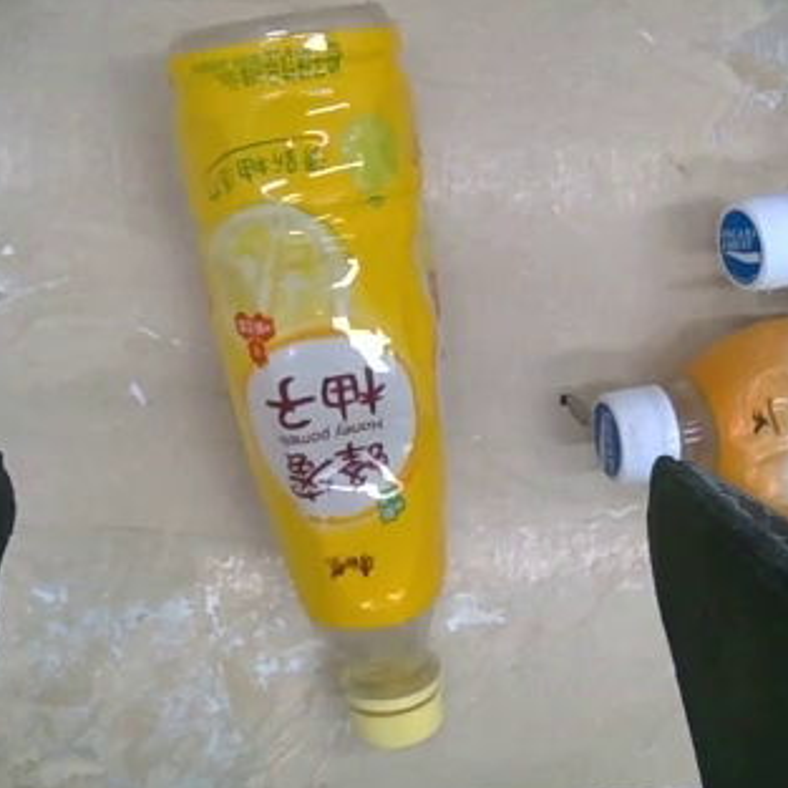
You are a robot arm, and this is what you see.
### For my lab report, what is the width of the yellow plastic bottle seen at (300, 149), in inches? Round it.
approximately 2 inches

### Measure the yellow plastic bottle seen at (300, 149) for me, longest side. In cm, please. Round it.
approximately 22 centimeters

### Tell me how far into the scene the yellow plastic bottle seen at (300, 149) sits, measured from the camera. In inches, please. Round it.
approximately 11 inches

